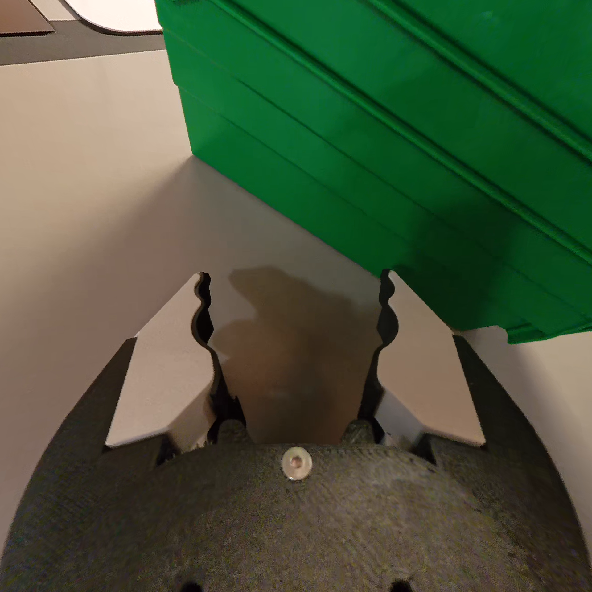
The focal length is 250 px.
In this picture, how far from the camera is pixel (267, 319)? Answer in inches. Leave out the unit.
6.5

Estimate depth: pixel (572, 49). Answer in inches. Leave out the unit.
2.9

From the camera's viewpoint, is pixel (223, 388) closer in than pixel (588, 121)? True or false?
false

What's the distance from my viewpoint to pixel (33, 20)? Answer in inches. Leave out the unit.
8.0

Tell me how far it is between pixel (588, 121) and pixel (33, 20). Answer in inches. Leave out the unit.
14.7

